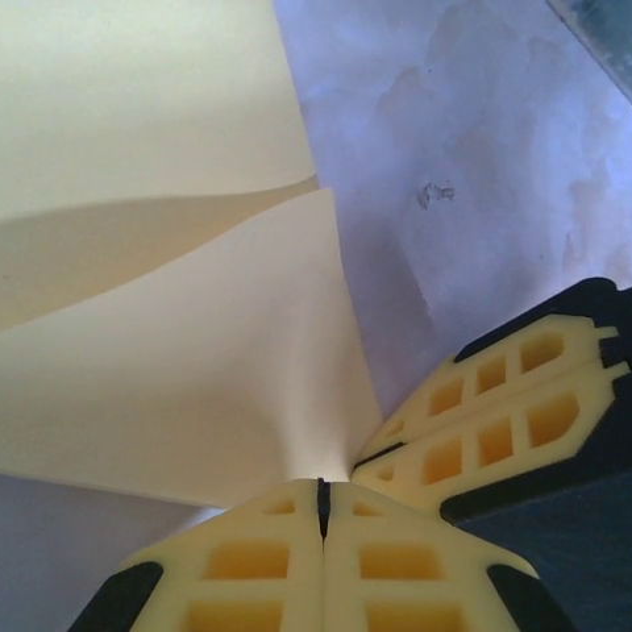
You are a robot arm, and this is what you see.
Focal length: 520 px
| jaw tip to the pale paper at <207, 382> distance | 3cm |
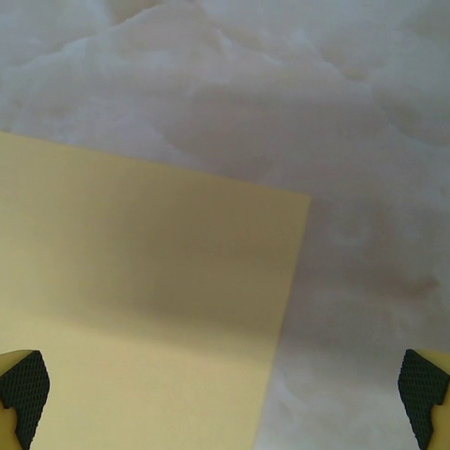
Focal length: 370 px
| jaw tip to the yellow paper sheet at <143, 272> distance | 5cm |
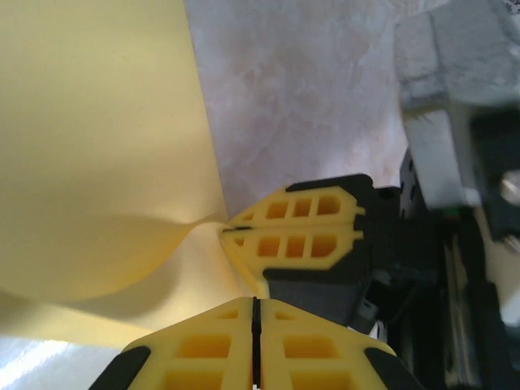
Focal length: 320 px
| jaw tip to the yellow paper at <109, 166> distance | 7cm |
